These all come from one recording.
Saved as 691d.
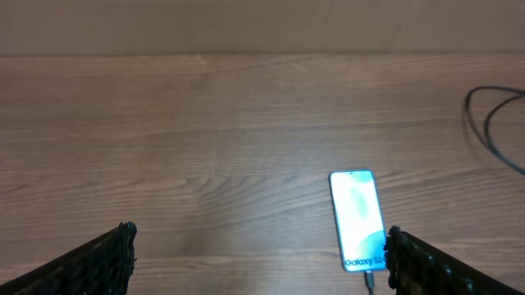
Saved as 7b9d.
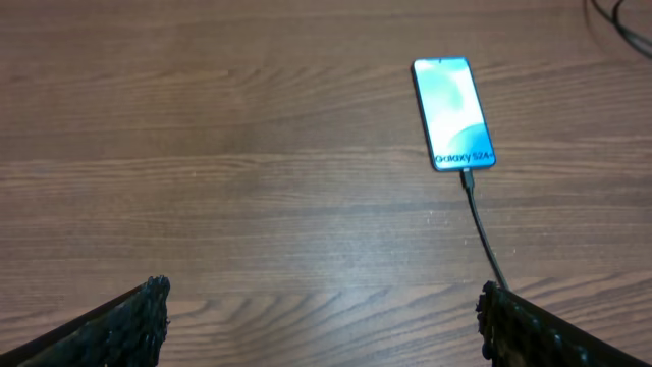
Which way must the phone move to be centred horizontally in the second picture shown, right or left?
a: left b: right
a
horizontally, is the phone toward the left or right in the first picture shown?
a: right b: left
a
